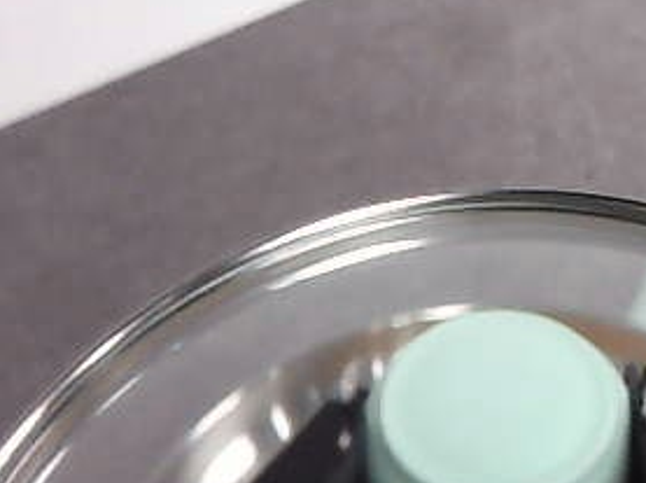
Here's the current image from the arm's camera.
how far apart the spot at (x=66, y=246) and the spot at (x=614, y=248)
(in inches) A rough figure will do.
16 inches
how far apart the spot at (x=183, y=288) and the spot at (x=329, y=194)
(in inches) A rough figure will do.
15 inches
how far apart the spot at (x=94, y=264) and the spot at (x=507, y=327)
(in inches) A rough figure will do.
17 inches
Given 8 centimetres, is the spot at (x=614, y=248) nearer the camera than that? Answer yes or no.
no
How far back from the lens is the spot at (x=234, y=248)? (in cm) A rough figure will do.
54 centimetres
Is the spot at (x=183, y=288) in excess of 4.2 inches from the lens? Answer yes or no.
yes
